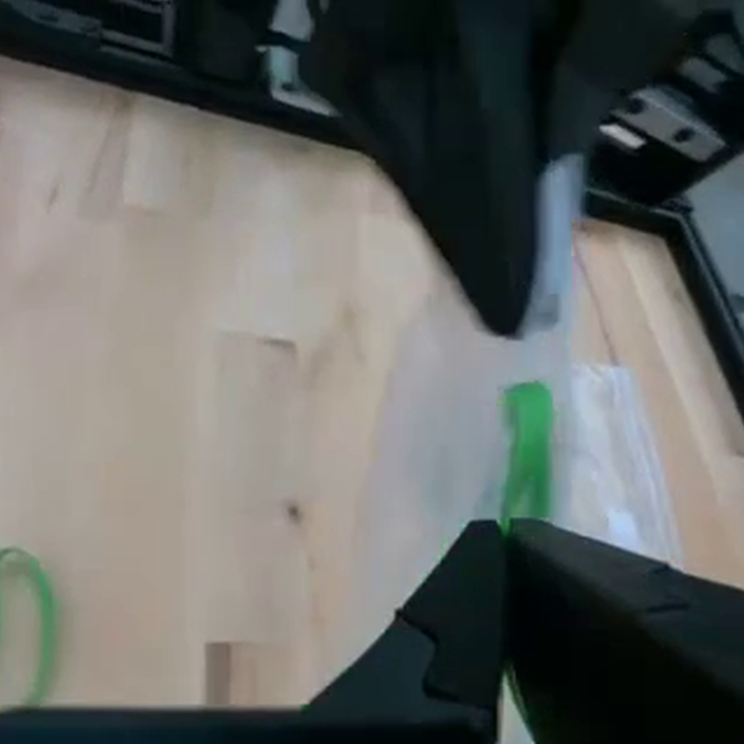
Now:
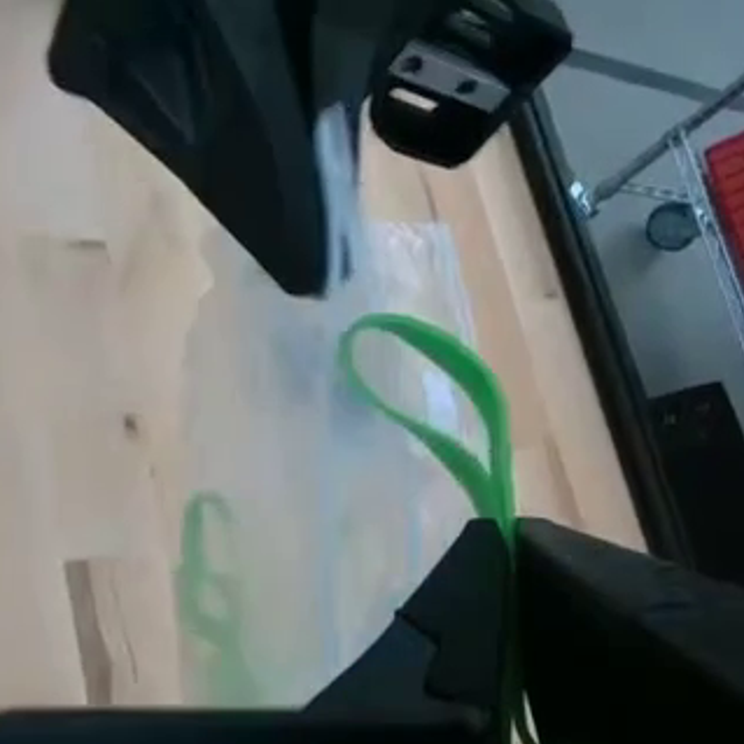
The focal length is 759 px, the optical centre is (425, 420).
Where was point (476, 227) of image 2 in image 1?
[658, 379]
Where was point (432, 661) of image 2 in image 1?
on the gripper
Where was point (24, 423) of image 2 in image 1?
[192, 494]
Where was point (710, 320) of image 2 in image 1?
out of view
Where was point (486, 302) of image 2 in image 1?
[670, 450]
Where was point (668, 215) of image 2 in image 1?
out of view
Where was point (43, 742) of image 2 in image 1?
on the gripper
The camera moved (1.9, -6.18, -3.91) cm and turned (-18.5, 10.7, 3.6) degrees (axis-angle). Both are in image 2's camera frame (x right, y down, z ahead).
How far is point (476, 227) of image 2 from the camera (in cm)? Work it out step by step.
In image 1: (658, 379)
Lens distortion: small
Corrected for the turn = (658, 379) rotated by (18.5, -10.7, -3.6) degrees = (509, 115)
Parallax in y = 115 - 227 = -112 px
Pixels from centre = 115 - 420 = -305 px
Depth = (focal length × move down - pixels from centre × move ahead) / parallax = (759 × (-6.18) - (-305) × (-3.91)) / (-112) = (-4690.62 - 1192.55) / (-112) = -5883.17 / (-112) = 52.5 cm
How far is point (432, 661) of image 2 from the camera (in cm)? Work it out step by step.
In image 1: it moves with the camera, so can't triangulate
Estimated depth ≈ 6.5 cm
